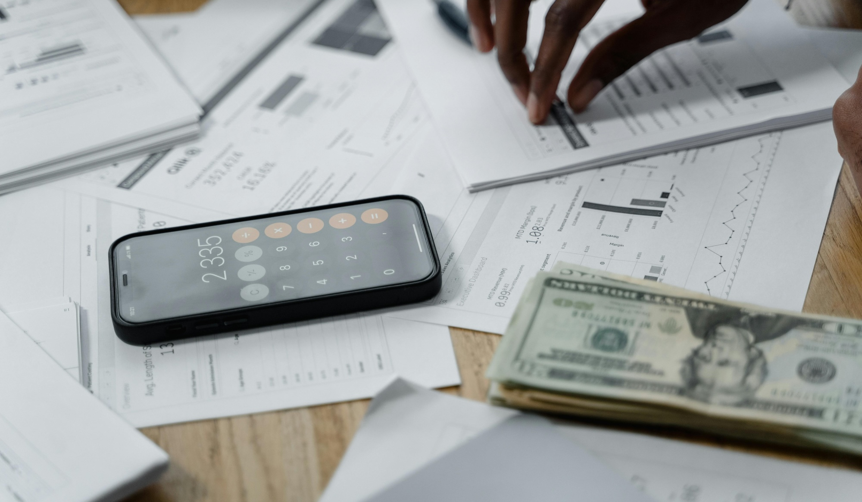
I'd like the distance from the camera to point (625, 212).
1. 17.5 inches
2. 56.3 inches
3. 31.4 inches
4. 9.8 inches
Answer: 1
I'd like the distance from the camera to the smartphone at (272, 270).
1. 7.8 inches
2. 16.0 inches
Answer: 2
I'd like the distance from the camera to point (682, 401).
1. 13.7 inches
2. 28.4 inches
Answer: 1
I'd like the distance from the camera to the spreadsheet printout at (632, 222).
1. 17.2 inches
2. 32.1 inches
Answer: 1
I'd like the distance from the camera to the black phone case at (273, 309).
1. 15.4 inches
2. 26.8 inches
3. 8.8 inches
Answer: 1
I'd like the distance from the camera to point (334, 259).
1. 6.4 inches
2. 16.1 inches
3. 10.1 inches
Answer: 2
